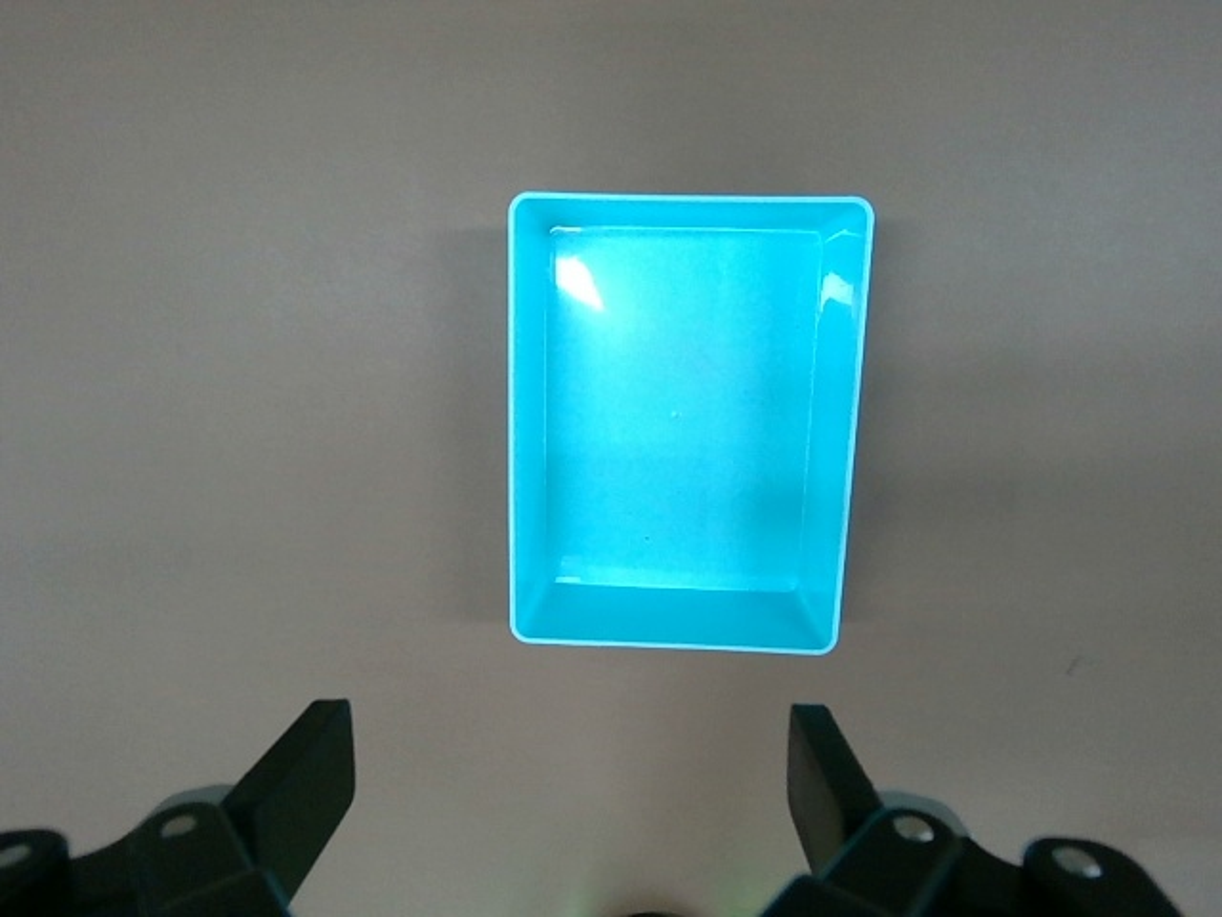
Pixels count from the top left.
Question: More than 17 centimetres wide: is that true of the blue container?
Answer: yes

